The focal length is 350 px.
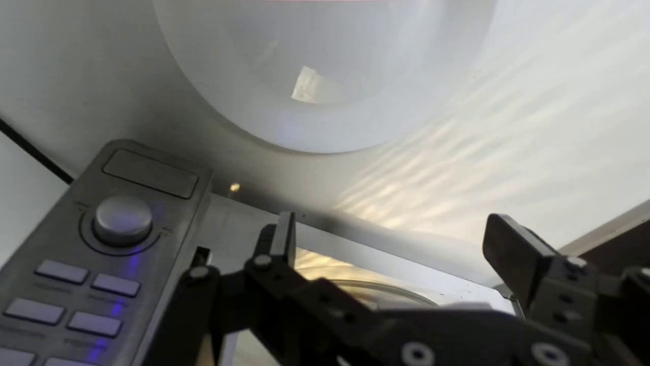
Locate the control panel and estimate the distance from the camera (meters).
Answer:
(117, 254), 0.204 meters

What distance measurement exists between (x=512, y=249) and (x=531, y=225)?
0.237 m

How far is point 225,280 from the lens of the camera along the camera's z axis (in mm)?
114

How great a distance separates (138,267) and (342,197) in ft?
0.576

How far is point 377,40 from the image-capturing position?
8.83 inches

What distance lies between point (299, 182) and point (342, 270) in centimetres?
9.1

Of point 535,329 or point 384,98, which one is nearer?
point 535,329

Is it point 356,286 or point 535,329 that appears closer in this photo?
point 535,329

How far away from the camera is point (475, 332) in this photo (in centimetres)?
8.0

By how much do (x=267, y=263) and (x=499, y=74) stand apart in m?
0.212

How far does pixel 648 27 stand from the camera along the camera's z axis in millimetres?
215

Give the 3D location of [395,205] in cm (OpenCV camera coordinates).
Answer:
(7.1, 2.2, 32.4)

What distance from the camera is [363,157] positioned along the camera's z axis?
0.944 feet

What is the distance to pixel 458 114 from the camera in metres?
0.258

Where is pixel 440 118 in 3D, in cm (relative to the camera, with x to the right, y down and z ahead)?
(9.0, -4.8, 26.1)

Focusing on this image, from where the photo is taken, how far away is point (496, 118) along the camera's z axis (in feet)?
0.851

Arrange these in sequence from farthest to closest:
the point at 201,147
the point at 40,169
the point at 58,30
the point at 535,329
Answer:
the point at 40,169 → the point at 201,147 → the point at 58,30 → the point at 535,329

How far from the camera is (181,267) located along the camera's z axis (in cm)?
23.3
